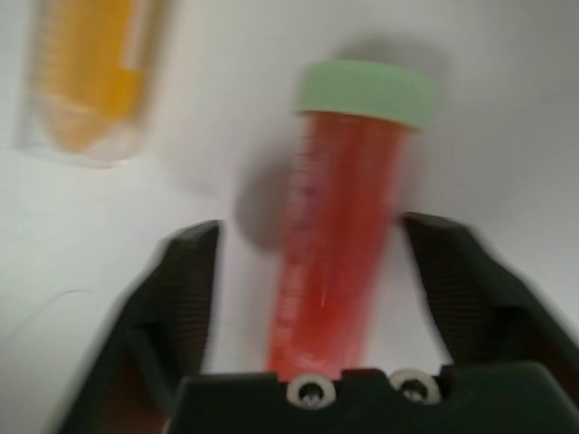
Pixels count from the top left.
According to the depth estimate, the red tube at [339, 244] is 9.3 centimeters from the camera.
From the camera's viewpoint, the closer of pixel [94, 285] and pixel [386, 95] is pixel [386, 95].
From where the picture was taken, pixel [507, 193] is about 10.9 centimeters away.
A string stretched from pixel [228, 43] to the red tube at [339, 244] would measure 7.4 centimeters.
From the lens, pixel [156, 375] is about 6.7 centimeters away.
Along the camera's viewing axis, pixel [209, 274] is 9.4 centimeters out.
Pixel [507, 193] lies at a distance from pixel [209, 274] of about 9.2 centimeters.
